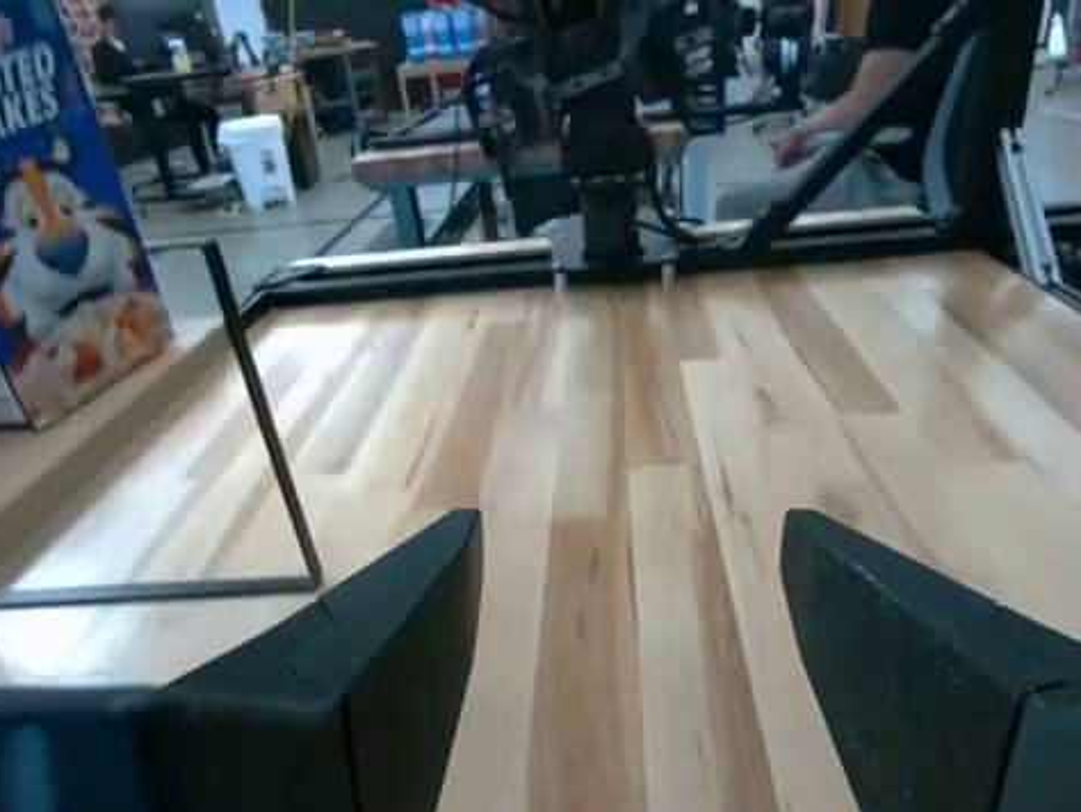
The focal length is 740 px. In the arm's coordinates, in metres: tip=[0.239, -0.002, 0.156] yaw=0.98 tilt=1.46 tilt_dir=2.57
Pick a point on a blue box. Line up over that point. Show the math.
Blue box: at (26, 206)
Where the gripper would land: below the picture
Offset right in the picture ≈ -0.171 m
Offset up in the picture ≈ 0.133 m
Picture right, in the arm's axes = (cos(yaw), sin(yaw)) = (cos(0.98), sin(0.98)) = (0.557, 0.830)
Picture up, in the arm's axes = (-sin(yaw), cos(yaw)) = (-0.830, 0.557)
Move = offset right · picture right + offset up · picture up = -0.171 · (0.557, 0.830) + 0.133 · (-0.830, 0.557) = (-0.206, -0.068) m
New position = tip + move = (0.239, -0.002) + (-0.206, -0.068) = (0.033, -0.070) m
Distance to move = √((-0.206)² + (-0.068)²) = 0.217 m
Lined up to begin with (within 0.02 m)? 0.217 ≥ 0.02, so no
